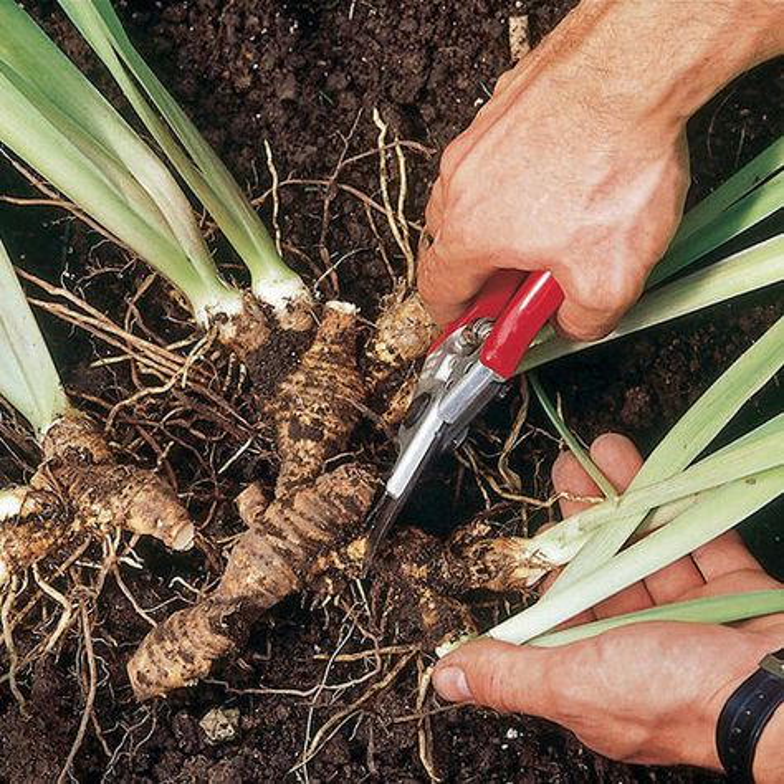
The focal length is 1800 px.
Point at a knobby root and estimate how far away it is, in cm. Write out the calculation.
Position in the image: (253, 578)
Edges: (138, 693), (366, 472)
Size in the image = sqrt((366 - 138)^2 + (693 - 472)^2) = 318 px
True size: about 14.0 cm
Distance from the camera = focal length * true size / size in the image = 1800 * 14.0 / 318 = 79.2 cm
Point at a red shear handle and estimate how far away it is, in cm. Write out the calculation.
Position in the image: (521, 323)
Edges: (492, 369), (551, 273)
Size in the image = sqrt((551 - 492)^2 + (369 - 273)^2) = 113 px
True size: about 4.5 cm
Distance from the camera = focal length * true size / size in the image = 1800 * 4.5 / 113 = 71.7 cm
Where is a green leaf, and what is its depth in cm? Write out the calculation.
Position in the image: (571, 439)
Edges: (528, 374), (611, 497)
Size in the image = sqrt((611 - 528)^2 + (497 - 374)^2) = 148 px
True size: about 6.4 cm
Distance from the camera = focal length * true size / size in the image = 1800 * 6.4 / 148 = 77.8 cm
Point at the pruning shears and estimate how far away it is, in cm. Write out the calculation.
Position in the image: (463, 379)
Edges: (364, 571), (533, 273)
Size in the image = sqrt((533 - 364)^2 + (571 - 273)^2) = 343 px
True size: about 14.1 cm
Distance from the camera = focal length * true size / size in the image = 1800 * 14.1 / 343 = 74.0 cm
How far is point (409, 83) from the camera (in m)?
0.889
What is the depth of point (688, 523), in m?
0.752
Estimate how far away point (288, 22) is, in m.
0.899
